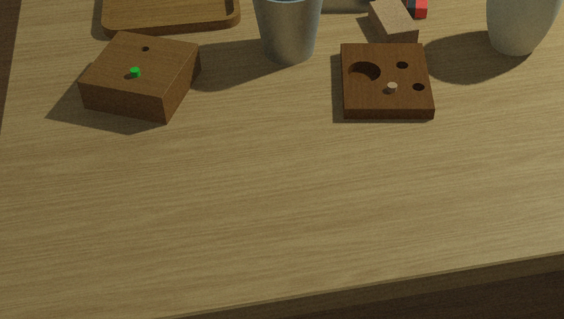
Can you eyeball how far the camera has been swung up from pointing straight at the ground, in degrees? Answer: 45 degrees
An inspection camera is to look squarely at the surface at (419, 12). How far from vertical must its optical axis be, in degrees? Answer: 90 degrees
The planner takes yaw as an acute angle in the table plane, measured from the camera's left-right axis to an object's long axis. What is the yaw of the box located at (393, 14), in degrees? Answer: 78 degrees
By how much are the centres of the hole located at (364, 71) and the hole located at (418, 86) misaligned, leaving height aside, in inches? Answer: 2.5 inches
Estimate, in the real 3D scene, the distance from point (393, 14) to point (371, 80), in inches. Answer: 4.3 inches
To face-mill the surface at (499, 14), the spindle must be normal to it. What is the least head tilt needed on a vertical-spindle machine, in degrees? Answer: 84 degrees
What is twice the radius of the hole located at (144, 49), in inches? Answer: 0.4 inches
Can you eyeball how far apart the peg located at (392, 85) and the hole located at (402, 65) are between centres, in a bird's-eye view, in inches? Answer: 1.8 inches
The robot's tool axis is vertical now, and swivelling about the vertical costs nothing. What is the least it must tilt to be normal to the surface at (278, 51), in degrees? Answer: 82 degrees
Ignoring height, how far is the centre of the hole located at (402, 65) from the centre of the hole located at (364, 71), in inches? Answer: 1.8 inches
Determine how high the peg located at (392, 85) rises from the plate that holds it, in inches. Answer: 0.3 inches
